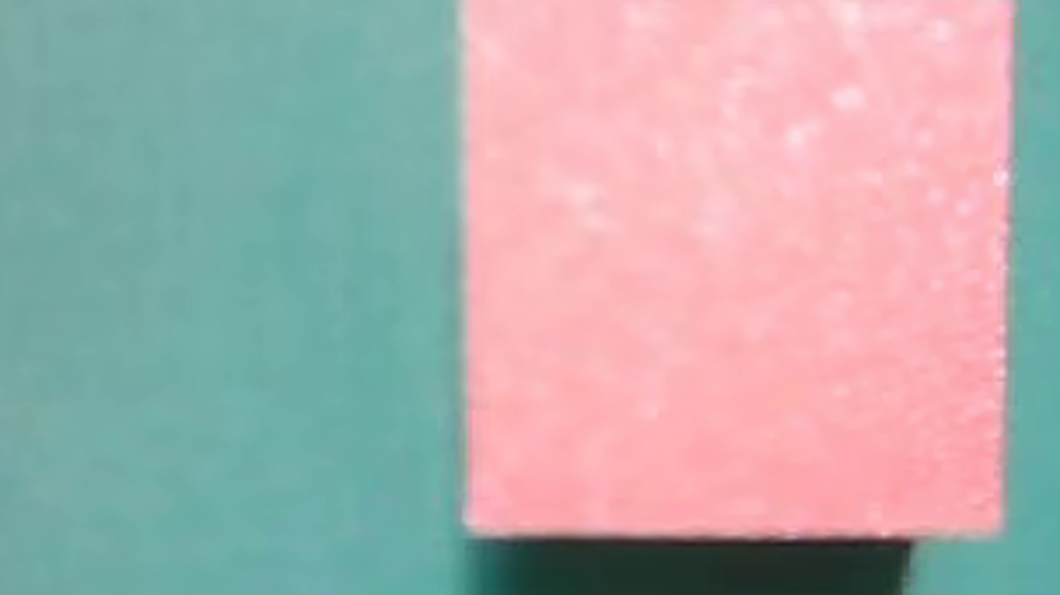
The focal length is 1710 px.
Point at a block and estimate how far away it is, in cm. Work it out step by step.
Position in the image: (736, 183)
Edges: (467, 260), (1005, 260)
Apparent size = 1005 − 467 = 538 px
Actual size ≈ 3.0 cm
Depth = focal length × actual size / apparent size = 1710 × 3.0 / 538 = 9.5 cm
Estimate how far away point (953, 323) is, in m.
0.096
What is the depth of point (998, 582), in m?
0.126
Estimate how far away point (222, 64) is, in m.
0.121
